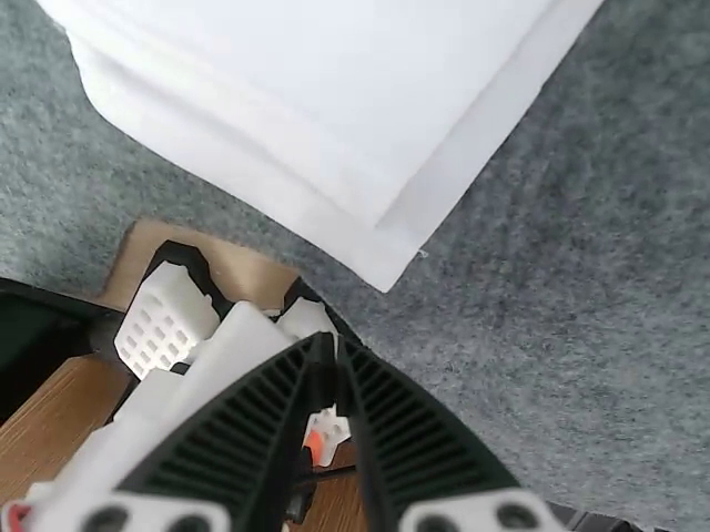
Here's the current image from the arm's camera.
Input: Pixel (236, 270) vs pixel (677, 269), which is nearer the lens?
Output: Pixel (677, 269).
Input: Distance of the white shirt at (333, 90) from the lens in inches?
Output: 5.2 in.
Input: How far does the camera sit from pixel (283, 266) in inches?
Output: 7.2 in.
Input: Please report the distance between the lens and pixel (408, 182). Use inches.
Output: 5.5 in.
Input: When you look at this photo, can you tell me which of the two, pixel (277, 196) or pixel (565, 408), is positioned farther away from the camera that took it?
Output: Pixel (565, 408).
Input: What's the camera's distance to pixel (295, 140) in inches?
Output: 5.6 in.
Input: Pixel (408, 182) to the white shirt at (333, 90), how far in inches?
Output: 1.3 in.
